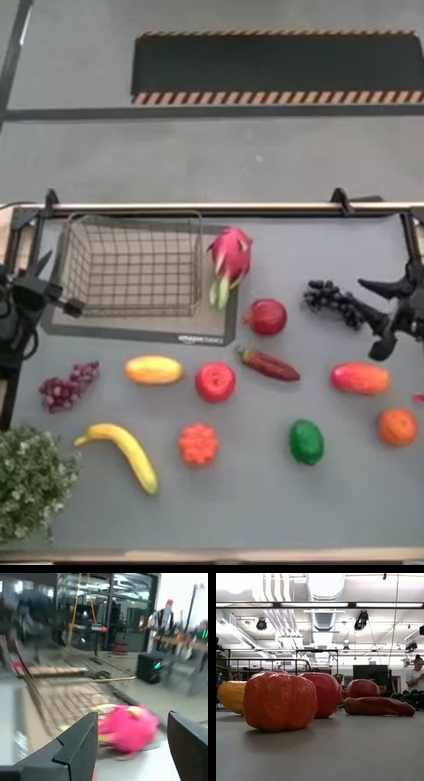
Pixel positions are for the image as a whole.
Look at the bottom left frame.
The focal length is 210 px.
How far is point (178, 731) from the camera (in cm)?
9.0
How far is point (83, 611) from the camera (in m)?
4.61
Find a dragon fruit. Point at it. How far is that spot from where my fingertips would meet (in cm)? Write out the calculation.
Where the fingertips would meet: pixel (137, 722), depth: about 10.9 cm
Dragon fruit: pixel (128, 729), depth: about 36.3 cm
Ahead = object depth - fingertip depth = 36.3 - 10.9 = 25.4 cm
Right of the fingertips: about 0.9 cm
Down from the fingertips: about 5.6 cm
Distance = sqrt(ahead^2 + right^2 + down^2) = sqrt(25.4^2 + 0.9^2 + 5.6^2) = 26.0 cm
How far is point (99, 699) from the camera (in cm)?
63.3
